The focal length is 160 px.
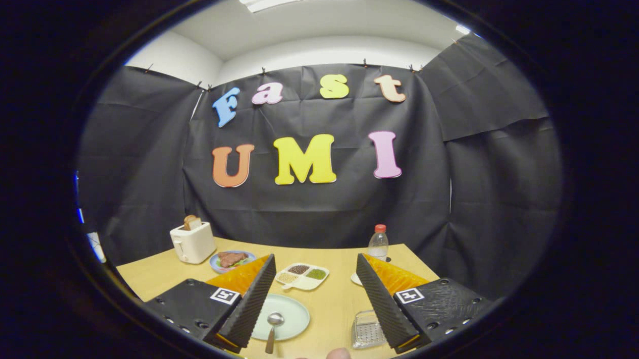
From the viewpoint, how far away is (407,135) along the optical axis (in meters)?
0.853

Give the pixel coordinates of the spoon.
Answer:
(272,329)

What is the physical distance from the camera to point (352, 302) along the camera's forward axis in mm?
312

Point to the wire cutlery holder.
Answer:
(366, 329)

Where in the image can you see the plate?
(291, 315)

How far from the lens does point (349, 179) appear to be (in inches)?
34.66

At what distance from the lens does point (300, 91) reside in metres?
0.919

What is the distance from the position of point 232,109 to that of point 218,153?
377 mm

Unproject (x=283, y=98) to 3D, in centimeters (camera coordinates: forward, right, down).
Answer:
(92.8, -23.8, -61.0)

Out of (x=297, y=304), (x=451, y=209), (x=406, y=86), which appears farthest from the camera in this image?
(x=406, y=86)

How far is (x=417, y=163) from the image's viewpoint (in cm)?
84.1

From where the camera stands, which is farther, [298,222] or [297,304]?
[298,222]

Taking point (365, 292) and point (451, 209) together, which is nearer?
point (365, 292)

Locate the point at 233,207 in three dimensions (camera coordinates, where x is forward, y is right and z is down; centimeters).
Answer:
(90.7, -53.3, 19.6)

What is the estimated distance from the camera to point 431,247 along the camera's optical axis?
748mm

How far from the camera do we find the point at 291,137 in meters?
0.916

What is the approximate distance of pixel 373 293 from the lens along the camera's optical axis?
8.6 centimetres

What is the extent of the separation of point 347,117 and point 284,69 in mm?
680

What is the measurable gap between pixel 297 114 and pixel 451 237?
1272 millimetres

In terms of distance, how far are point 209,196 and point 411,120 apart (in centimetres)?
141.8
